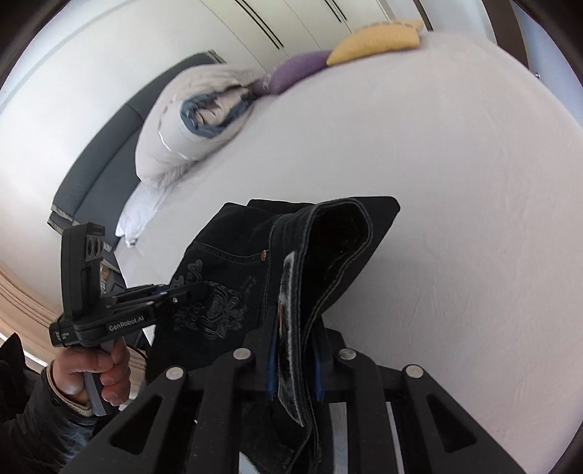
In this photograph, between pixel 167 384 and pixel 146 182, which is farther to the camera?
pixel 146 182

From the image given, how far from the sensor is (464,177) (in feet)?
0.621

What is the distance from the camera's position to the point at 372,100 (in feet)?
1.234

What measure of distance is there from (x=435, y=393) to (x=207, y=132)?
826 mm

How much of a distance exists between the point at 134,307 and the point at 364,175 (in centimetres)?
31.3

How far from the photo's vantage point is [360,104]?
0.393 metres

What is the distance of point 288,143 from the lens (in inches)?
18.06

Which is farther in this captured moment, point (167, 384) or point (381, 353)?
point (381, 353)

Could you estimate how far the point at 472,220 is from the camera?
0.545 feet

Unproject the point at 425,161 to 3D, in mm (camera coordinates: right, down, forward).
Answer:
(175, -115, 232)

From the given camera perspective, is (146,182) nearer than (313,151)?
No

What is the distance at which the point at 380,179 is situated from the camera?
0.856 ft

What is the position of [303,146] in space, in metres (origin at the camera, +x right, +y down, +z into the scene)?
(0.029, -0.209, 0.414)

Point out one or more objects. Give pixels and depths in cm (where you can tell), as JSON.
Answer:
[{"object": "grey headboard", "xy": [91, 175]}, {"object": "waistband", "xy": [328, 263]}, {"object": "purple cushion", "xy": [295, 69], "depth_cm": 74.0}, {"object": "rolled duvet", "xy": [190, 120], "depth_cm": 60.1}, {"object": "yellow cushion", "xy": [375, 40]}]

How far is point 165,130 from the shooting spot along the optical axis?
619 mm

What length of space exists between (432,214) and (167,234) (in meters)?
0.665

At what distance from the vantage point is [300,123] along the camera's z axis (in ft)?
1.608

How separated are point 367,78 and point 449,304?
61.9cm
